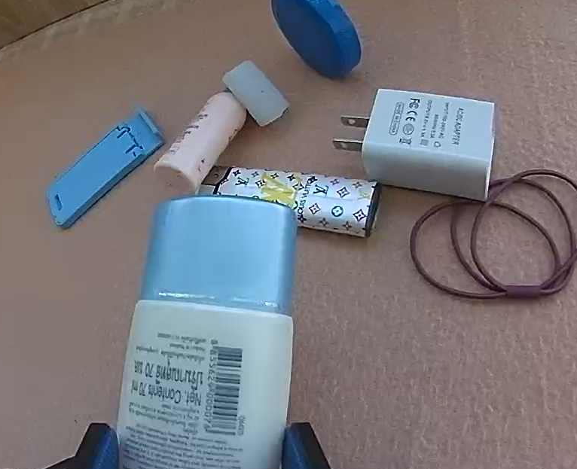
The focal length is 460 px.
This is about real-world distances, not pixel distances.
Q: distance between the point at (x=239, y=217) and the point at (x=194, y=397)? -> 1.8 inches.
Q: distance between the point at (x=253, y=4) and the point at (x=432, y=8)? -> 4.4 inches.
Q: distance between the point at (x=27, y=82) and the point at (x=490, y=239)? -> 14.9 inches.
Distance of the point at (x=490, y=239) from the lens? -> 6.2 inches.
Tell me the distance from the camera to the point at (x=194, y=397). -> 4.1 inches.
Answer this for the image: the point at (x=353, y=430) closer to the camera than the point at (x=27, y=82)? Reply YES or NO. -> YES.
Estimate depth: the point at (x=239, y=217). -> 4.7 inches.
